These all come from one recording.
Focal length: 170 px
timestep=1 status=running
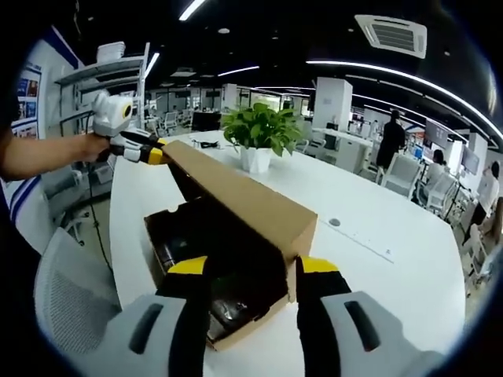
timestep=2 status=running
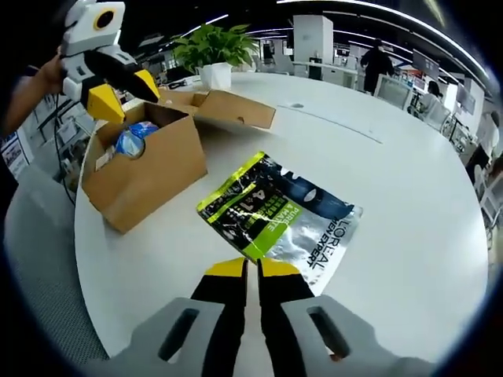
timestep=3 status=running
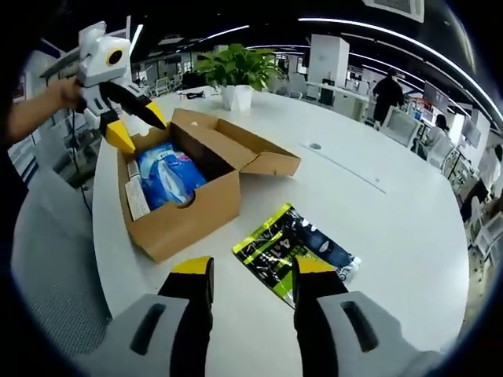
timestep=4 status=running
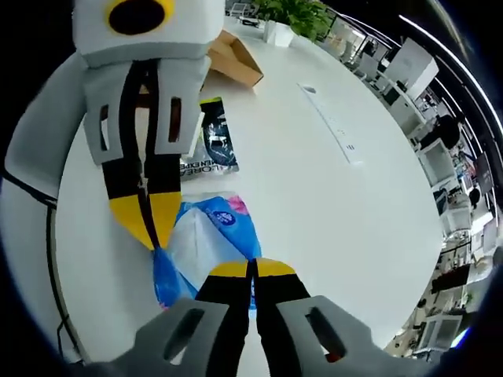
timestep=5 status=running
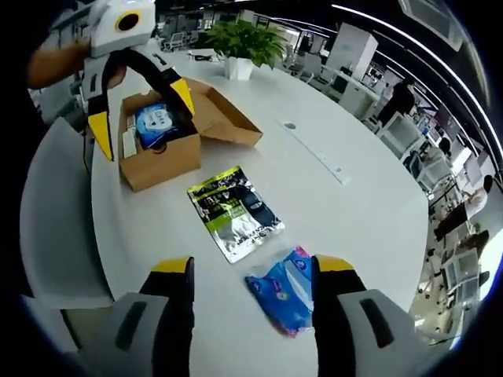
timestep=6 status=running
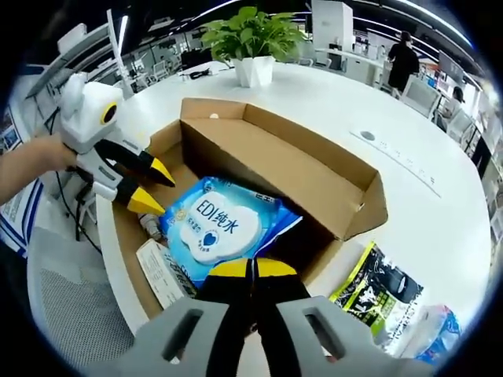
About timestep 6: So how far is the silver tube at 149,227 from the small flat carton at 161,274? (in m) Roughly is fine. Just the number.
0.1
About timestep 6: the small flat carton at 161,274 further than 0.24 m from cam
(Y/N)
N
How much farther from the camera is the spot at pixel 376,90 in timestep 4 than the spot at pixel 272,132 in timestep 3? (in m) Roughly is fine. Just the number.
1.7
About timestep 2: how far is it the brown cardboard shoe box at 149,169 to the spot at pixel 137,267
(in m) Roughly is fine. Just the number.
0.1
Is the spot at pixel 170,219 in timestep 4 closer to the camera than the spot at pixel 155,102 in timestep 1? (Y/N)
Y
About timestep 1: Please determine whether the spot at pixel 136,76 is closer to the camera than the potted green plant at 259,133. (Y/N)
N
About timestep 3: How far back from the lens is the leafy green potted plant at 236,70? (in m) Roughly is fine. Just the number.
0.6
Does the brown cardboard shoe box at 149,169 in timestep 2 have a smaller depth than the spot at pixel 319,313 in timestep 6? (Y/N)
N
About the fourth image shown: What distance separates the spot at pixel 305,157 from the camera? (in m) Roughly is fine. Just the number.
0.3
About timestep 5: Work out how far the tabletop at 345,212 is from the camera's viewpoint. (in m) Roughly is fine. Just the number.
0.3
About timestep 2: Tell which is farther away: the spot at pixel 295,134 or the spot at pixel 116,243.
spot at pixel 295,134
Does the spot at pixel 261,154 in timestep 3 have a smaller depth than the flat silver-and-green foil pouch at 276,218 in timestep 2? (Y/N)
N
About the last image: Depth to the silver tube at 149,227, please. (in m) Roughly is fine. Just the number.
0.2
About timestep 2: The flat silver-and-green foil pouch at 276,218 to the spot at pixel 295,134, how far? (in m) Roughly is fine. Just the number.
0.2
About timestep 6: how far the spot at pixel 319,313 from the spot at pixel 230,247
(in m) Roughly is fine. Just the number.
0.1
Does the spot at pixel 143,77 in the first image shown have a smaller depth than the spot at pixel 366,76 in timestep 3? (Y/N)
Y
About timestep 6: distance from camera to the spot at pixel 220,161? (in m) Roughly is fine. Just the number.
0.2
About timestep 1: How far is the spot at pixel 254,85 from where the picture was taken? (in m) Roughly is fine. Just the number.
6.0
